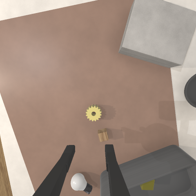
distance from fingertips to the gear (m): 0.11
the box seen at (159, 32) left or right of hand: right
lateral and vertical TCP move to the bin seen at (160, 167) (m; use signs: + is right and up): 0.13, -0.10
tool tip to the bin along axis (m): 0.08
